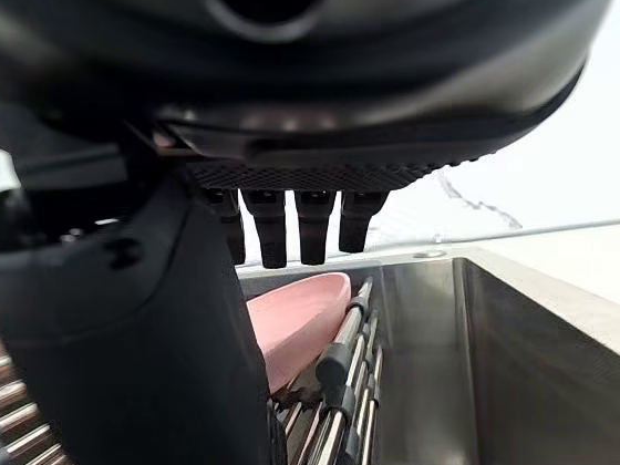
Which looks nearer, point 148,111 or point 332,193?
point 148,111

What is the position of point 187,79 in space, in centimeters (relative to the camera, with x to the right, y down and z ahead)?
(-1.8, -2.2, 4.8)

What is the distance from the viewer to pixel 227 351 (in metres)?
0.066

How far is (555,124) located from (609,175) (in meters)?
0.082

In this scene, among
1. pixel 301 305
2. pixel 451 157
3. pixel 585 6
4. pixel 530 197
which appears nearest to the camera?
pixel 585 6

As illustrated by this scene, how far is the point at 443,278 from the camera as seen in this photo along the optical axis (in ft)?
0.995

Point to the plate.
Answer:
[300,318]

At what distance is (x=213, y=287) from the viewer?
6.4 centimetres

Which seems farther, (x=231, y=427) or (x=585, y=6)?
(x=231, y=427)

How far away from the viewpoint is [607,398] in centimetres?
8.3

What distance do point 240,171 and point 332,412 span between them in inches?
3.77

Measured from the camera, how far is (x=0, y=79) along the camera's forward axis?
46 mm

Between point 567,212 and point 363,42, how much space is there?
452mm

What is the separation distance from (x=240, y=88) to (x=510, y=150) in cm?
44.4

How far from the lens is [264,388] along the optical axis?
0.262ft

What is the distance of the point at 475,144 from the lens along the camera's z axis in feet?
0.205

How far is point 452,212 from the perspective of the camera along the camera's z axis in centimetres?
43.7

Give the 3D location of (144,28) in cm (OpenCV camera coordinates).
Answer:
(-2.1, -2.6, 4.2)
